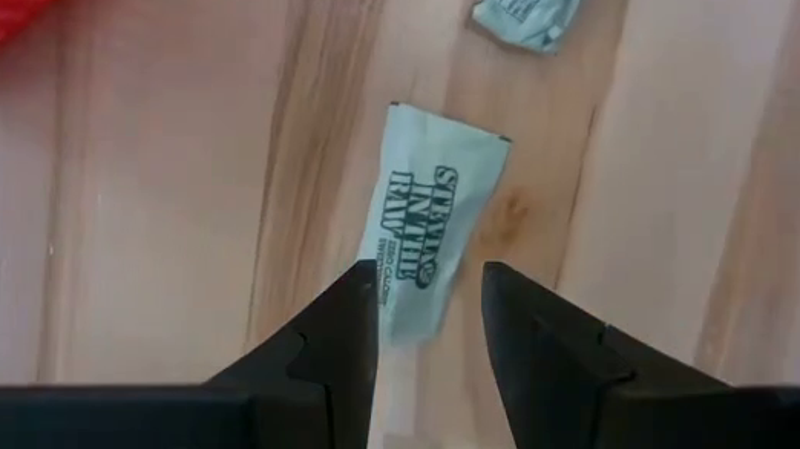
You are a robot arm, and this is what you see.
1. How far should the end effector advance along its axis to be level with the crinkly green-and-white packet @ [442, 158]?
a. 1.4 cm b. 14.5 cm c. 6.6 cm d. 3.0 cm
d
